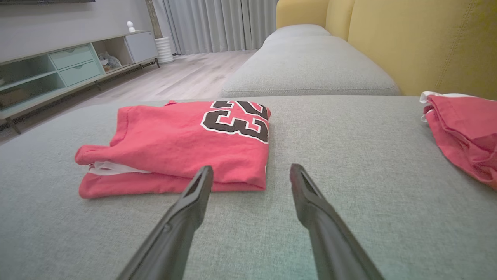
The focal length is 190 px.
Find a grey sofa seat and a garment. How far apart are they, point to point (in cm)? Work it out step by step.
Grey sofa seat: at (416, 209), depth ≈ 15.7 cm
Garment: at (178, 137), depth ≈ 19.7 cm
Gap across the image ≈ 22.4 cm
Depth gap = 19.7 − 15.7 = 4.0 cm
Straight-line distance = √(gap across the image² + depth gap²) = √(22.4² + 4.0²) = 22.8 cm
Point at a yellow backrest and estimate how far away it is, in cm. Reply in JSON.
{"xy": [427, 38], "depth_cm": 45.4}
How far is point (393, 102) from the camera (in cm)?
33.3
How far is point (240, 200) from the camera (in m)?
0.182
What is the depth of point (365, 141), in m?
0.233
